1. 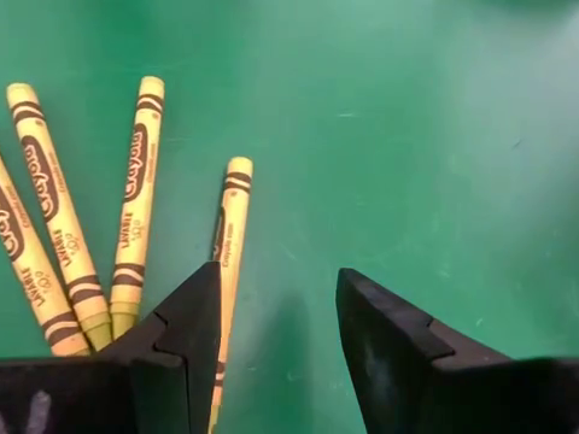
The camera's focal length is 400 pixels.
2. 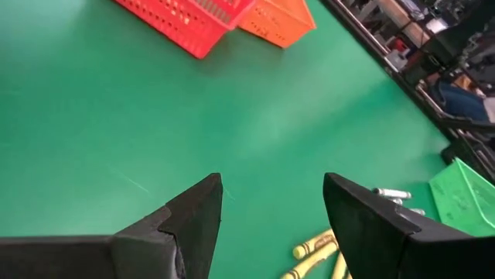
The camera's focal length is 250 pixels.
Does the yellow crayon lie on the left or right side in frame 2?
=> right
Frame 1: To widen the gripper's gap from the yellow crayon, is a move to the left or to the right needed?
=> right
